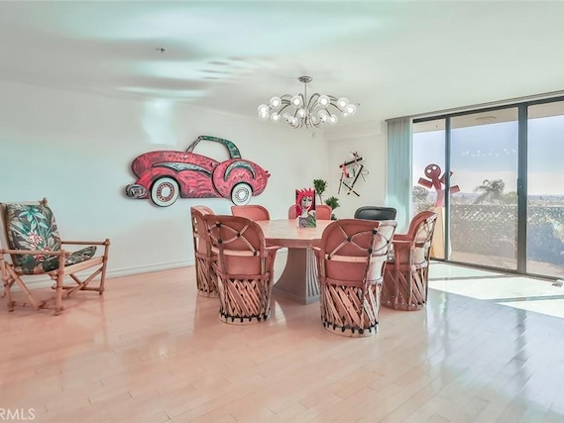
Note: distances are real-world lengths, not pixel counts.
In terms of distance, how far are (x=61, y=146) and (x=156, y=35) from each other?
2.19 metres

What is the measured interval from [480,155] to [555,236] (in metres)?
1.47

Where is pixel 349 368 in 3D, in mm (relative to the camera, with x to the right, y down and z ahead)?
(415, 969, 2090)

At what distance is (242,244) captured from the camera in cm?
266

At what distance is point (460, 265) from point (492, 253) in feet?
1.53

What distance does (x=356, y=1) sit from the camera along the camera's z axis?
2.18 m

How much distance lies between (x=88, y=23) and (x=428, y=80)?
3.33m

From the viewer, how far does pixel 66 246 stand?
3.95 meters

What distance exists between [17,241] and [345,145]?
5.38 m

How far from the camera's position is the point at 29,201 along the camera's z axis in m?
3.72

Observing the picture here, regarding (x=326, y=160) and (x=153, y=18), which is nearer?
(x=153, y=18)

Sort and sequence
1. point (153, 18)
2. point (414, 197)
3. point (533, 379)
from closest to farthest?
1. point (533, 379)
2. point (153, 18)
3. point (414, 197)

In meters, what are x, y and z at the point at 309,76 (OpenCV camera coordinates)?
(0.29, -1.43, 3.57)

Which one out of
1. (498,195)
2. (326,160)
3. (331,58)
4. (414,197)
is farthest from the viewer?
(326,160)

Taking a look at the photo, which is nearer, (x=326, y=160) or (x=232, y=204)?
(x=232, y=204)

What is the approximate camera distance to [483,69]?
11.3 feet

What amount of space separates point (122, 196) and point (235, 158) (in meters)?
1.84

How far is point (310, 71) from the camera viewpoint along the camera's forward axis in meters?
3.43

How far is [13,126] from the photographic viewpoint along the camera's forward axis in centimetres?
364

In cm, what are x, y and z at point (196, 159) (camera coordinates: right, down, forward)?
(-128, -77, 499)

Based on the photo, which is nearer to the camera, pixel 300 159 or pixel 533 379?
pixel 533 379

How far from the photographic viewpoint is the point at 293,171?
6370 millimetres

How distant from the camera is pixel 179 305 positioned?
3.26 m
